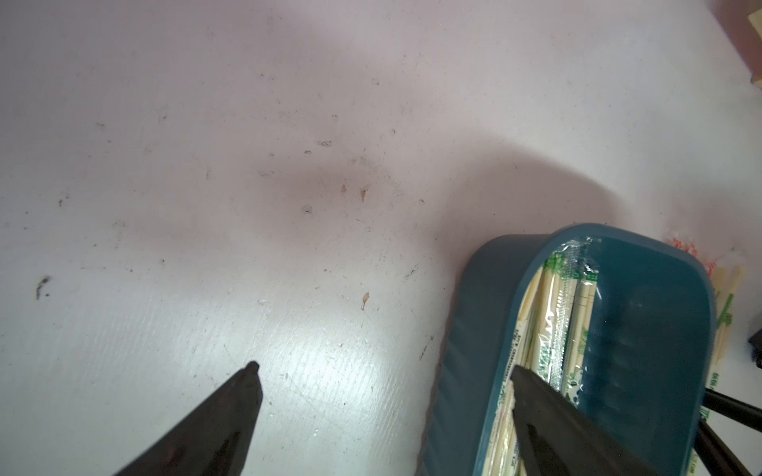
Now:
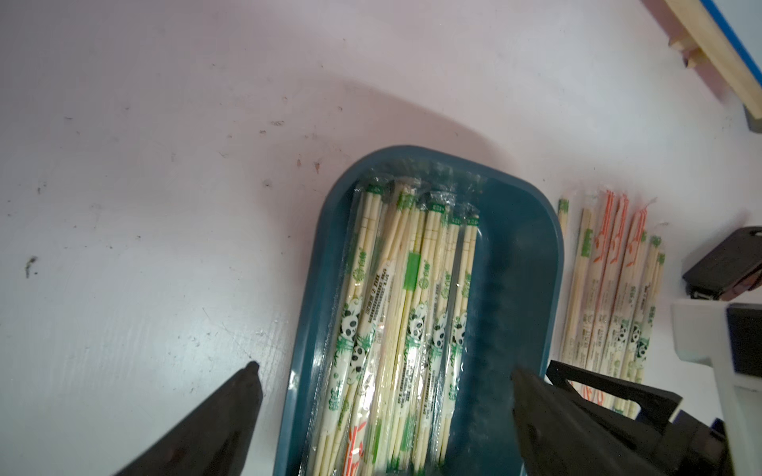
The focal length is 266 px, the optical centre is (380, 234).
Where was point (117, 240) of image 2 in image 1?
[139, 263]
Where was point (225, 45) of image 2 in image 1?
[276, 54]
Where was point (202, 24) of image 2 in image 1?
[254, 29]
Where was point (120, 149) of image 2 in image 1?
[151, 162]
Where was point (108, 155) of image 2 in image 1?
[138, 168]
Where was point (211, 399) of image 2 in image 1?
on the gripper
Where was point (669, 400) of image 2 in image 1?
moved
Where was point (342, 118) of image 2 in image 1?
[395, 142]
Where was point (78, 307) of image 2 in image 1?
[89, 336]
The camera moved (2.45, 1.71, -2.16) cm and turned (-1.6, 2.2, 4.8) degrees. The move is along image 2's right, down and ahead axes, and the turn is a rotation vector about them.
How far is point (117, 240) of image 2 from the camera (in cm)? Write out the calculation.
In image 1: (139, 263)
Lens distortion: small
With the camera's turn undone = (139, 263) rotated by (1.6, -2.2, -4.8) degrees = (124, 278)
Parallax in y = 278 - 240 = 38 px
Pixels from centre = 278 - 234 = 44 px
Depth = (focal length · move down - pixels from centre · move ahead) / parallax = (266 · 1.71 - 44 · (-2.16)) / 38 = (454.86 - (-95.04)) / 38 = 549.9 / 38 = 14.5 cm
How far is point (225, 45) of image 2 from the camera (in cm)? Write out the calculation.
In image 1: (276, 54)
Lens distortion: small, but non-square pixels can throw off triangulation
Estimated depth ≈ 16.0 cm
